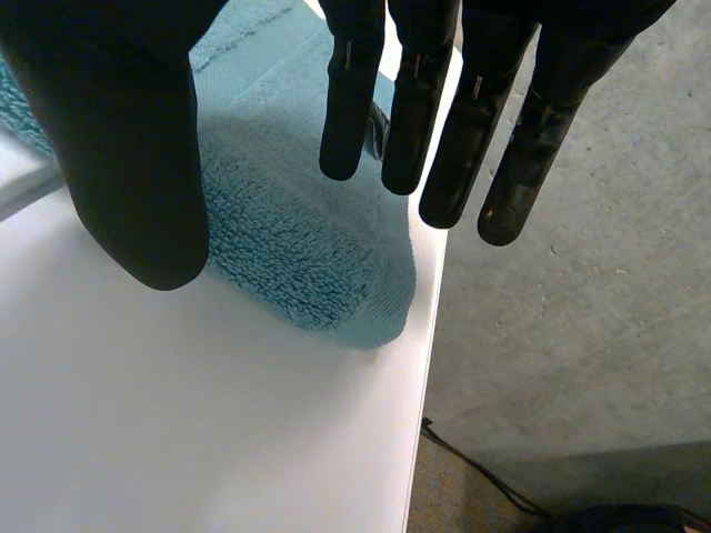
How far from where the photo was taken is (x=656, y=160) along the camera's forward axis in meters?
0.597

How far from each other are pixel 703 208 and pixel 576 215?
163 mm

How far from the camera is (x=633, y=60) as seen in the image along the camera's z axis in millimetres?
533

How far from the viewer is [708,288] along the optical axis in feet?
2.228

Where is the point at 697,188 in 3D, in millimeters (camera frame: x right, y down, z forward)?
(480, -104, 601)

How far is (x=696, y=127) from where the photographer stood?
558 mm

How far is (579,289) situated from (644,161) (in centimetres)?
24.5

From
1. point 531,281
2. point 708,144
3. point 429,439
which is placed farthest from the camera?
point 429,439

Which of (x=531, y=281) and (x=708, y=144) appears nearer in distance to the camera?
(x=708, y=144)

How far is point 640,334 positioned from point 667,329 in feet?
0.136

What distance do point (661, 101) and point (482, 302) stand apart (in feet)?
1.422

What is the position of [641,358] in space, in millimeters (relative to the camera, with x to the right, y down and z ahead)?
(536, 176, 802)

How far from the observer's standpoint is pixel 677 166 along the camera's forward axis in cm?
59.3

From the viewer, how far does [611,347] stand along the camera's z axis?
0.810m

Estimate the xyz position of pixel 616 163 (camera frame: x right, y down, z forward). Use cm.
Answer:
(37.5, -14.1, 61.6)

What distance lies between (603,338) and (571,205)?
0.290 metres

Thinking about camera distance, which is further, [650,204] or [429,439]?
[429,439]

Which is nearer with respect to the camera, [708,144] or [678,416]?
[708,144]

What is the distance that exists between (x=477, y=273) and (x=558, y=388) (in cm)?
33.7

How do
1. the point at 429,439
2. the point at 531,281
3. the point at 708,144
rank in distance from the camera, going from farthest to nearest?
the point at 429,439 > the point at 531,281 > the point at 708,144

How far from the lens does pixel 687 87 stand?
53.6 cm

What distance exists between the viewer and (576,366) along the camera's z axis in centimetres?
86.8

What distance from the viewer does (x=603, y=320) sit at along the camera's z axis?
0.780m
